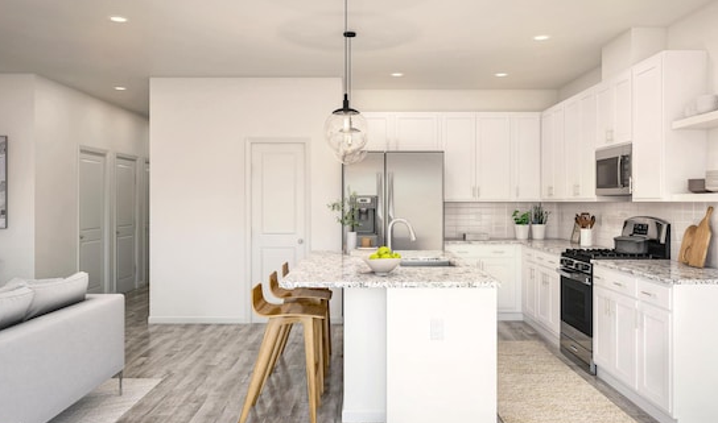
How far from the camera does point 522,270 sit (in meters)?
6.09

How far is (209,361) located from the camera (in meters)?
4.67

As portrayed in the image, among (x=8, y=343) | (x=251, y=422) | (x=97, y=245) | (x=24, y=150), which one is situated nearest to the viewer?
(x=8, y=343)

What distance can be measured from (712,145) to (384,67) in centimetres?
305

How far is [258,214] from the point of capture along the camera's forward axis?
20.2 feet

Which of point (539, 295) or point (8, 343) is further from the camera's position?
point (539, 295)

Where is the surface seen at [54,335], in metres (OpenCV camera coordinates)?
(-1.63, 0.67, 2.98)

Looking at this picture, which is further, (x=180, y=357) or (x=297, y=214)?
(x=297, y=214)

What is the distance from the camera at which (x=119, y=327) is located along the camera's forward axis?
3730mm

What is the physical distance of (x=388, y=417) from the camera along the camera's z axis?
3092mm

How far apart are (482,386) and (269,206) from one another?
366 centimetres

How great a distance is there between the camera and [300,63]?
5.46 meters

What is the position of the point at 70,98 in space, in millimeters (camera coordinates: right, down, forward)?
(-3462, -1364, 6619)

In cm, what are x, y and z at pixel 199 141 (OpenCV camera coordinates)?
(-176, -78, 611)

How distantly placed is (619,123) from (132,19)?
3893mm

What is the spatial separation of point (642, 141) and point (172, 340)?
4.50 m

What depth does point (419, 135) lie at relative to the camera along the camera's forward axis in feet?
20.9

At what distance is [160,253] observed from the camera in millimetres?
6137

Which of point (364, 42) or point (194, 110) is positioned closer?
point (364, 42)

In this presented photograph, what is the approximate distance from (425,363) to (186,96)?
432cm

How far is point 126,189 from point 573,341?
21.6ft

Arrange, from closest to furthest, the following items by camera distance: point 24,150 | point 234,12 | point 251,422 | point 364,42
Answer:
point 251,422
point 234,12
point 364,42
point 24,150

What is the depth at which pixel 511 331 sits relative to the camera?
569cm
